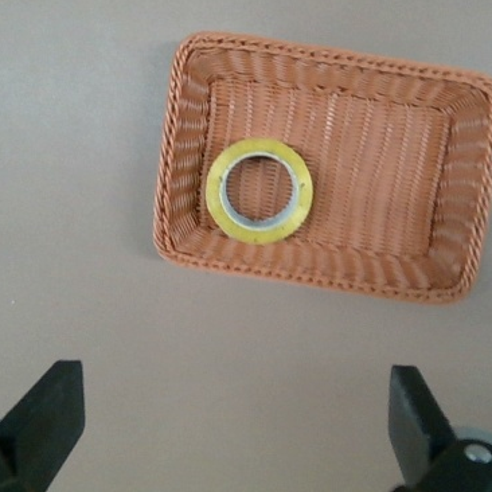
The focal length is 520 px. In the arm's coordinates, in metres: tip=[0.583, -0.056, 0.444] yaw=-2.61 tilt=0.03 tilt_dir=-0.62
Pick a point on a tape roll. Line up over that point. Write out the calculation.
Tape roll: at (258, 231)
Where the gripper would land: (265, 230)
Error right in the image ≈ -0.007 m
Error up in the image ≈ 0.000 m
Image right, in the arm's axes = (cos(yaw), sin(yaw)) = (cos(-2.61), sin(-2.61)) = (-0.862, -0.507)
Image up, in the arm's axes = (-sin(yaw), cos(yaw)) = (0.507, -0.862)
Move = error right × image right + error up × image up = -0.007 × (-0.862, -0.507) + 0.000 × (0.507, -0.862) = (0.006, 0.004) m
Goal = tip + move = (0.583, -0.056) + (0.006, 0.004) = (0.589, -0.052) m
Length of the move = √(0.006² + 0.004²) = 0.007 m
Lined up before moving (within 0.02 m)? 0.007 < 0.02, so yes
